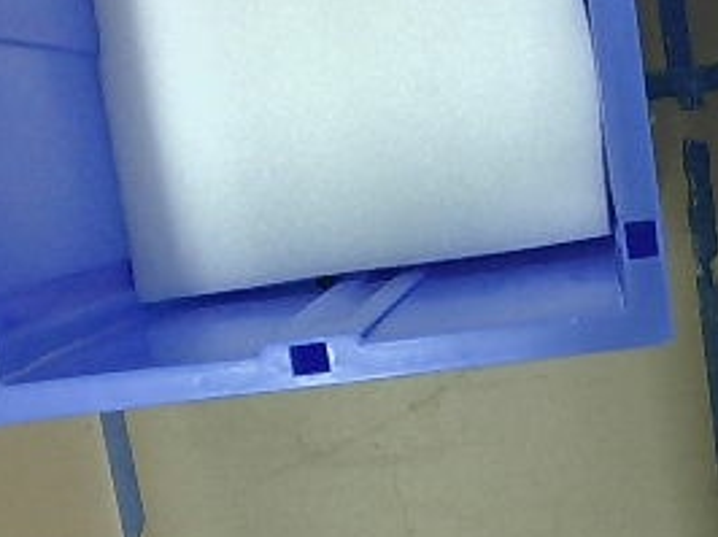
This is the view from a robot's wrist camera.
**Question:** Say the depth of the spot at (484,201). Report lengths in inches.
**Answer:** Approximately 17.4 inches

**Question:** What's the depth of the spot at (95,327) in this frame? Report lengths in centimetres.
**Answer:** Approximately 43.2 centimetres

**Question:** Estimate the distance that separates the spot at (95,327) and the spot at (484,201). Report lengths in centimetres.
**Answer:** Approximately 13.7 centimetres

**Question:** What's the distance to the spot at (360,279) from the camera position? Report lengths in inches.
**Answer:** Approximately 17.9 inches

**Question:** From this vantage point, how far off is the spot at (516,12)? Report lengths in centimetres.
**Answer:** Approximately 43.2 centimetres

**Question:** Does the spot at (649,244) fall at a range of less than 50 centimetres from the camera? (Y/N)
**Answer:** Y

